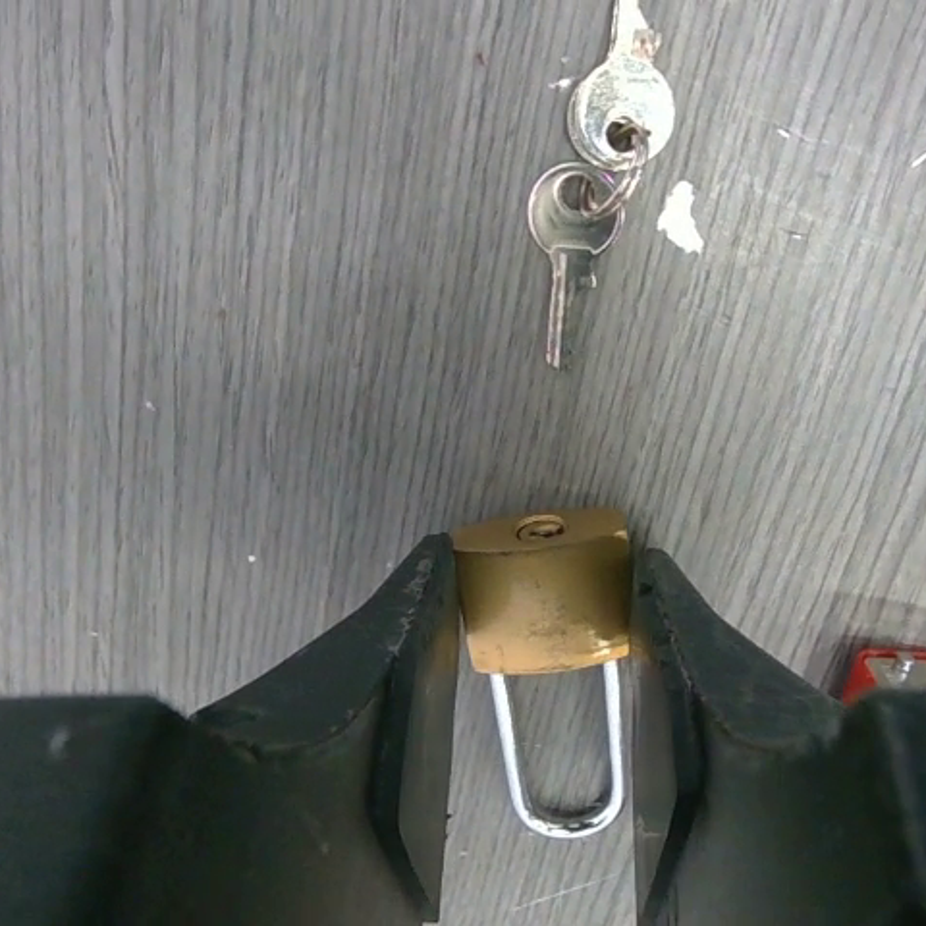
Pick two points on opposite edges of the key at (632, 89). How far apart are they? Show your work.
Actual size ≈ 1.3 cm
Endpoints: (591, 72), (674, 108)
Size in the image = √((674 − 591)² + (108 − 72)²) = 90 px
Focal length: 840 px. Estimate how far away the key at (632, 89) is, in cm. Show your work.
Depth = focal length × actual size ÷ size in the image = 840 × 1.3 ÷ 90 = 12.1 cm
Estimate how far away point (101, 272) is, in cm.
13.7
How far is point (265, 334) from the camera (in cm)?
13.9
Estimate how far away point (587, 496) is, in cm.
14.8
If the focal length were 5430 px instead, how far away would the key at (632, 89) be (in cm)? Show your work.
Depth = focal length × actual size ÷ size in the image = 5430 × 1.3 ÷ 90 = 78.4 cm
